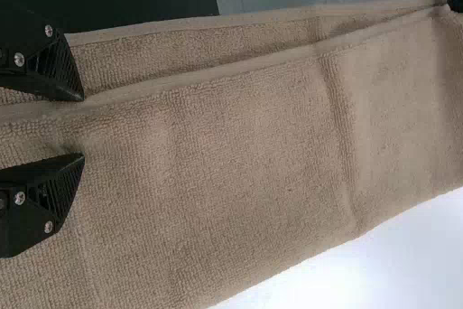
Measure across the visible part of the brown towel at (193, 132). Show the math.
Real size ≈ 17.5 cm
Edges: (182, 20), (210, 305)
Apparent size = √((210 - 182)² + (305 - 20)²) = 286 px
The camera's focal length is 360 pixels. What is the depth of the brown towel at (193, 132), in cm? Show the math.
Distance from the camera = focal length · real size / apparent size = 360 · 17.5 / 286 = 22.0 cm
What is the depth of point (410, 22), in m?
0.30
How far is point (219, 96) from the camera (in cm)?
22.4
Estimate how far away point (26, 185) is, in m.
0.13
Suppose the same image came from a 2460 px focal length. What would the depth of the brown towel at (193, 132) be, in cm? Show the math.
Distance from the camera = focal length · real size / apparent size = 2460 · 17.5 / 286 = 150.5 cm
